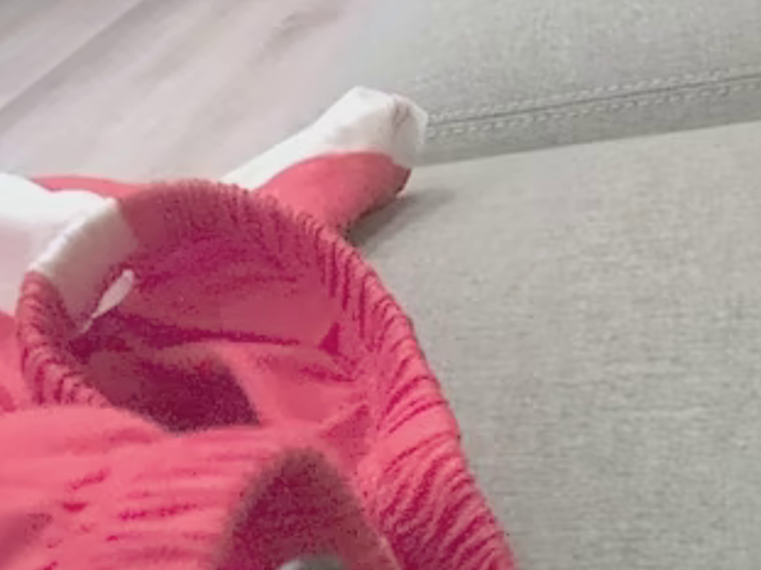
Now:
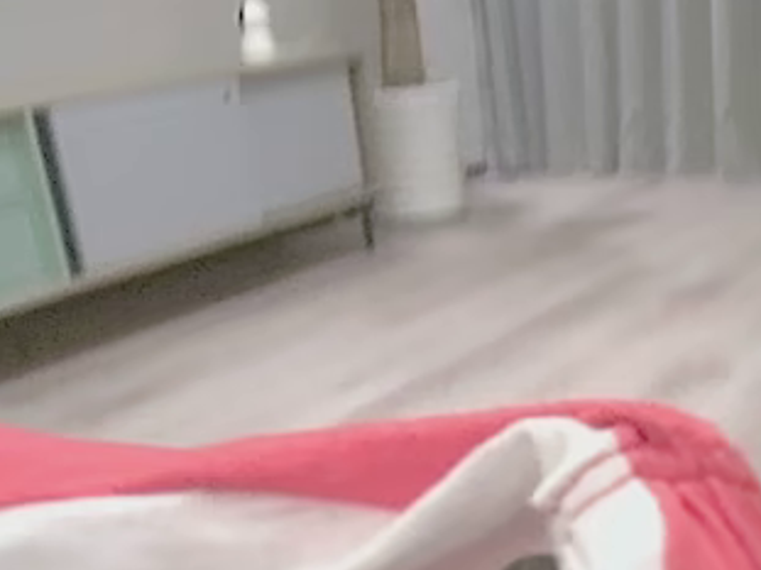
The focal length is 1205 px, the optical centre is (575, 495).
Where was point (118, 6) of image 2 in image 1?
out of view
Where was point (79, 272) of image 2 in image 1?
out of view
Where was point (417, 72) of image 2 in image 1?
out of view
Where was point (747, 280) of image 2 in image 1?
out of view
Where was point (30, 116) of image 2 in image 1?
out of view
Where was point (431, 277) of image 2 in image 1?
out of view
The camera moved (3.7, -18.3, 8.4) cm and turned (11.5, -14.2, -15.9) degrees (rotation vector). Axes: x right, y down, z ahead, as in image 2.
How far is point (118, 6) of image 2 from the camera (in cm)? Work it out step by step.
Match in image 1: out of view, so can't triangulate
Depth ≈ 271.4 cm
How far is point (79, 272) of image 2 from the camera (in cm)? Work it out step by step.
Match in image 1: out of view, so can't triangulate
Depth ≈ 234.1 cm
